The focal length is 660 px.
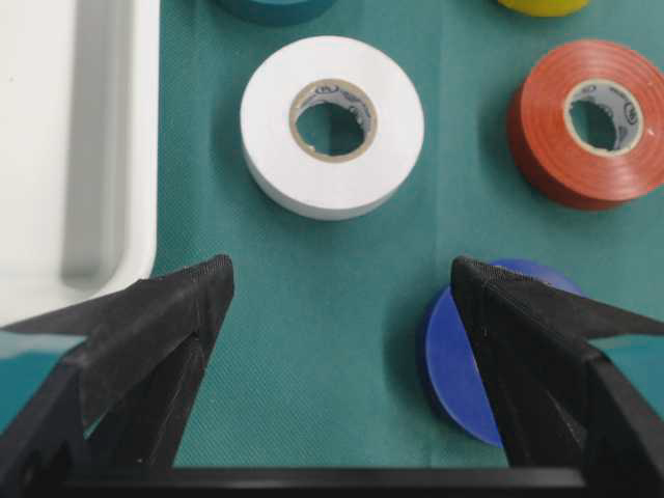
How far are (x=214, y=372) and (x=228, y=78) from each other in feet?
0.415

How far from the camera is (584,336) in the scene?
0.102 meters

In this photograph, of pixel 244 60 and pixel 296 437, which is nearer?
pixel 296 437

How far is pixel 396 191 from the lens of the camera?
28.6 centimetres

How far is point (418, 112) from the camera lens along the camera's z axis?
0.275 m

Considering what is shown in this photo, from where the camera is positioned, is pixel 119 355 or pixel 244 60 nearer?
pixel 119 355

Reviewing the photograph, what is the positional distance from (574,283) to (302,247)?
118mm

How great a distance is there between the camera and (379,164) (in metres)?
0.269

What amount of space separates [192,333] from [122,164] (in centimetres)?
11.8

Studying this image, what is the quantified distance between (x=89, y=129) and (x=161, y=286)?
0.166 meters

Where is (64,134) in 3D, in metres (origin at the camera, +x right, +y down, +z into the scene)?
(-0.106, -0.046, 0.274)

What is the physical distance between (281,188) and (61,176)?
91 millimetres

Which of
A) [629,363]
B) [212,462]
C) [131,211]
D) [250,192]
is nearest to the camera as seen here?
[629,363]

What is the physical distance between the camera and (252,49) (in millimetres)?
293

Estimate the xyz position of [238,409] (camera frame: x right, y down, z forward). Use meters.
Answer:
(-0.033, 0.065, 0.260)

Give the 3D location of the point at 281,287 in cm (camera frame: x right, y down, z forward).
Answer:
(-1.6, 1.8, 27.2)

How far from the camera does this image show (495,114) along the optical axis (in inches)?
11.79

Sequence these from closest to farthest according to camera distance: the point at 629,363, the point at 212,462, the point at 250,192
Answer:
the point at 629,363
the point at 212,462
the point at 250,192

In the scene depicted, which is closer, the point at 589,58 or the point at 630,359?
the point at 630,359

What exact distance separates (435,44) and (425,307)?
0.401 ft

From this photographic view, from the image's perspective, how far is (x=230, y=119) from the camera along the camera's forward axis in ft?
0.934

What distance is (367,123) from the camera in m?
0.277

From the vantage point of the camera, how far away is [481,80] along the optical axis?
0.303 meters
